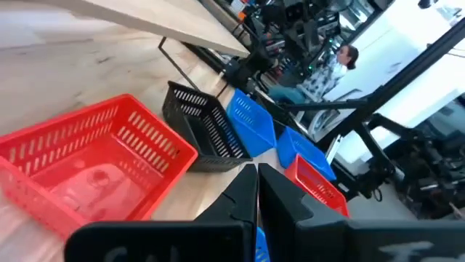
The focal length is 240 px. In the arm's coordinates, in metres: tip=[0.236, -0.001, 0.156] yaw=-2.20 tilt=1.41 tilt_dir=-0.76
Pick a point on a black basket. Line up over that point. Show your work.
Black basket: pixel (194, 113)
Spot straight below the gripper: below the picture
Offset right in the picture: about 0.017 m
Offset up in the picture: about 0.328 m
Picture right, in the arm's axes = (cos(yaw), sin(yaw)) = (cos(-2.20), sin(-2.20)) = (-0.589, -0.808)
Picture up, in the arm's axes = (-sin(yaw), cos(yaw)) = (0.808, -0.589)
Move = offset right * picture right + offset up * picture up = 0.017 * (-0.589, -0.808) + 0.328 * (0.808, -0.589) = (0.255, -0.207) m
New position = tip + move = (0.236, -0.001) + (0.255, -0.207) = (0.491, -0.208) m
Distance to move = sqrt(0.255^2 + (-0.207)^2) = 0.328 m
Already lined up (within 0.02 m)? 0.328 >= 0.02, so no
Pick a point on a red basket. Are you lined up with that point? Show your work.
Red basket: pixel (94, 164)
Spot straight below the gripper: below the picture
Offset right in the picture: about -0.070 m
Offset up in the picture: about 0.118 m
Picture right, in the arm's axes = (cos(yaw), sin(yaw)) = (cos(-2.20), sin(-2.20)) = (-0.589, -0.808)
Picture up, in the arm's axes = (-sin(yaw), cos(yaw)) = (0.808, -0.589)
Move = offset right * picture right + offset up * picture up = -0.070 * (-0.589, -0.808) + 0.118 * (0.808, -0.589) = (0.137, -0.013) m
New position = tip + move = (0.236, -0.001) + (0.137, -0.013) = (0.373, -0.014) m
Distance to move = sqrt(0.137^2 + (-0.013)^2) = 0.138 m
Lined up (within 0.02 m)? 0.138 >= 0.02, so no
